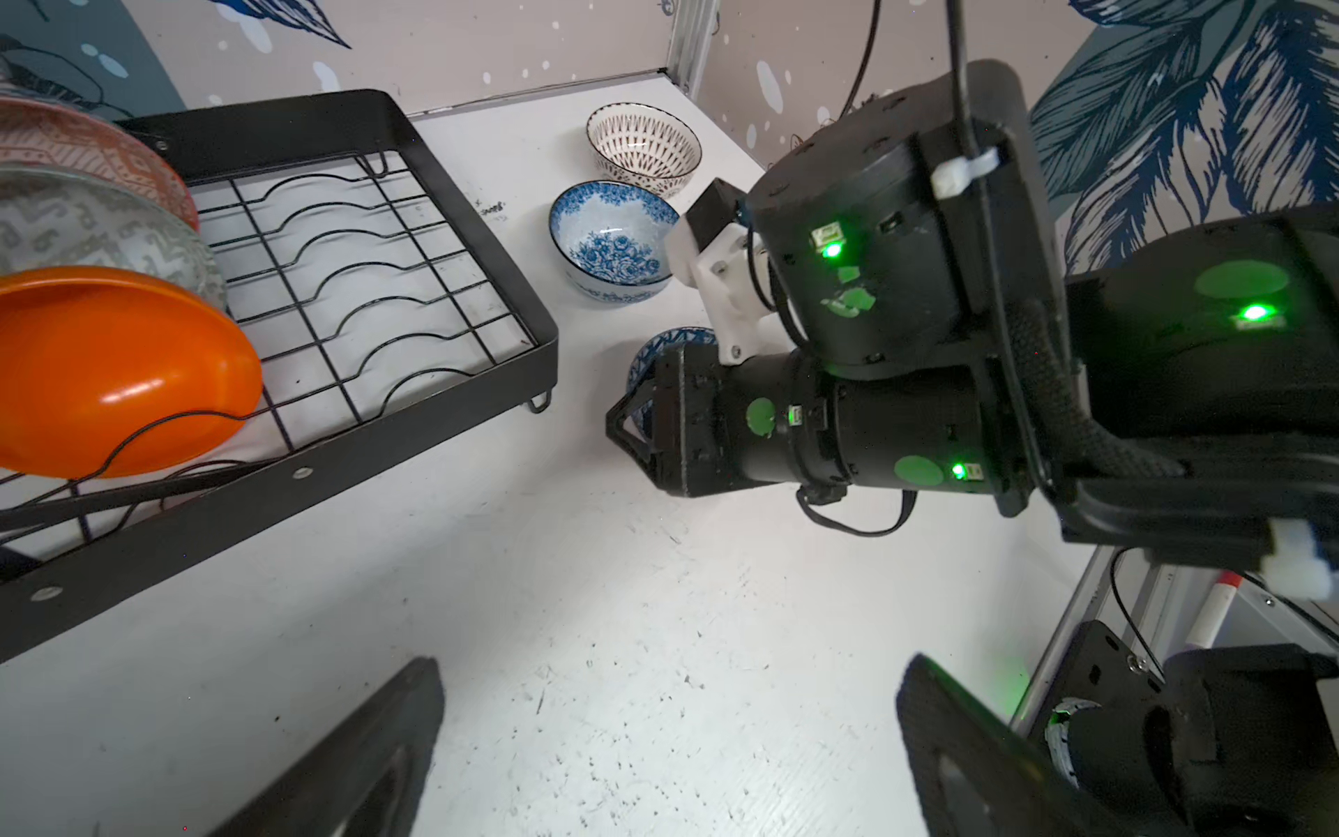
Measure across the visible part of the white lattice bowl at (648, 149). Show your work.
Real size ≈ 11.6 cm
Edges: (587, 124), (696, 167)
Size in pixels = √((696 - 587)² + (167 - 124)²) = 117 px
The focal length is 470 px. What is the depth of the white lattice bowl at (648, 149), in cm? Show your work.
Depth = focal length × real size / size in pixels = 470 × 11.6 / 117 = 46.6 cm
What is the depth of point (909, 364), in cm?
13.9
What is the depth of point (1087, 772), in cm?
28.3
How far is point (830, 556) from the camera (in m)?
0.352
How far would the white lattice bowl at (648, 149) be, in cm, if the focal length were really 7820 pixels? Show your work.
Depth = focal length × real size / size in pixels = 7820 × 11.6 / 117 = 775.3 cm
